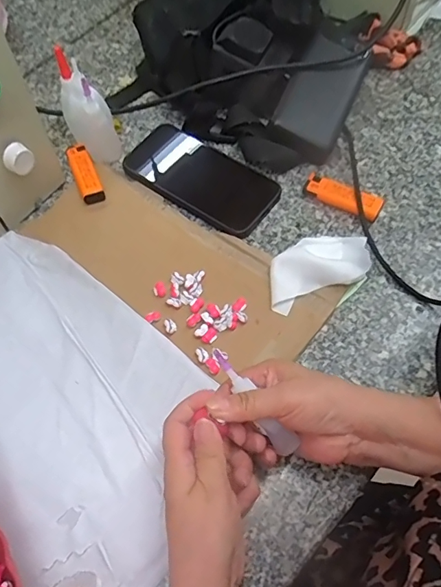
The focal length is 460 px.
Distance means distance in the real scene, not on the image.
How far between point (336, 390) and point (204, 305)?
0.161 metres

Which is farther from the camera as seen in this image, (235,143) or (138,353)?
(235,143)

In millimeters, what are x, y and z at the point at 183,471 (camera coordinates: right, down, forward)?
(-24, 118, 285)

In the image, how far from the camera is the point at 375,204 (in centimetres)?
48.7

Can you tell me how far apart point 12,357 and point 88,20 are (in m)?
0.503

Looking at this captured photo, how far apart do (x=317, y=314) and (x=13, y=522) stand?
312 millimetres

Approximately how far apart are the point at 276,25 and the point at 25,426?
1.602 feet

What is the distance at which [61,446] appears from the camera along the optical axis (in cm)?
35.6

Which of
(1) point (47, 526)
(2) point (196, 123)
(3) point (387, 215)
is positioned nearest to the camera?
(1) point (47, 526)

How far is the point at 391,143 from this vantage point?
1.808 ft

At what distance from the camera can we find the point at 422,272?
18.11 inches

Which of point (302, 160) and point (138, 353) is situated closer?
point (138, 353)

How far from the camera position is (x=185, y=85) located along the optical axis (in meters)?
0.554

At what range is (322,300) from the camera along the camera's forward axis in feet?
1.444

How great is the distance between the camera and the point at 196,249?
46.8 centimetres

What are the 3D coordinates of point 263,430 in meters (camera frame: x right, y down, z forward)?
(0.031, 0.102, 0.326)

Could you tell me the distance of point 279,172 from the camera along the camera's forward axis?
532 millimetres

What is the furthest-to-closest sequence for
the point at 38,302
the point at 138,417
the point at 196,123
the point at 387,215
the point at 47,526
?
the point at 196,123 → the point at 387,215 → the point at 38,302 → the point at 138,417 → the point at 47,526

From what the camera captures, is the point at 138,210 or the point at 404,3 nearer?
the point at 138,210

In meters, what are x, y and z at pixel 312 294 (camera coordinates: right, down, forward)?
(0.086, 0.005, 0.440)

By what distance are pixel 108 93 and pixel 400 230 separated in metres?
0.387

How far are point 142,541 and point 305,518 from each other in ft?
0.421

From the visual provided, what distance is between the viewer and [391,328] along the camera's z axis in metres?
0.426
